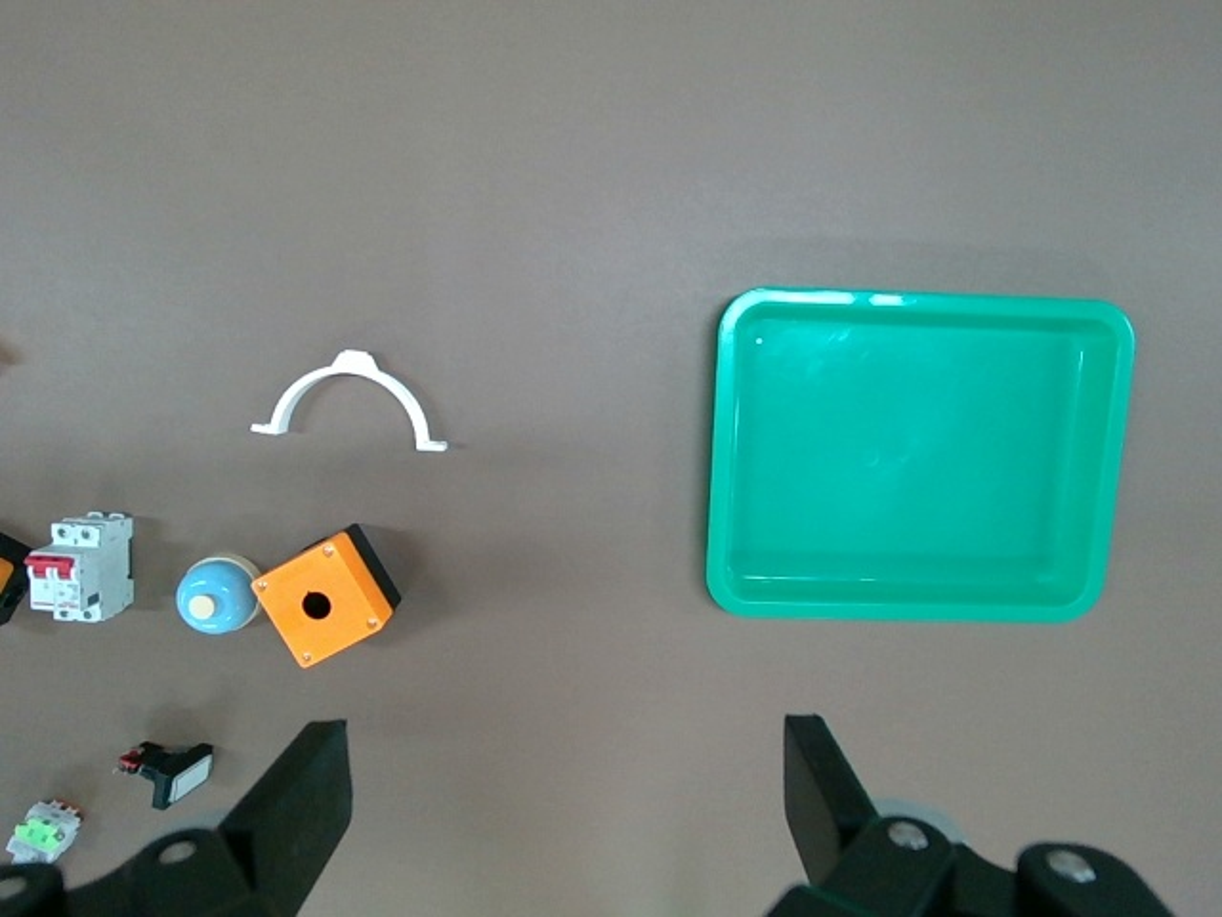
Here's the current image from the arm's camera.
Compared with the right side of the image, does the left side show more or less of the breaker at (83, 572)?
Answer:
more
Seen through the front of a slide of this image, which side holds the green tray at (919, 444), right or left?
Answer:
right
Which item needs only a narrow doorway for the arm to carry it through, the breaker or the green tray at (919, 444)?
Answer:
the breaker
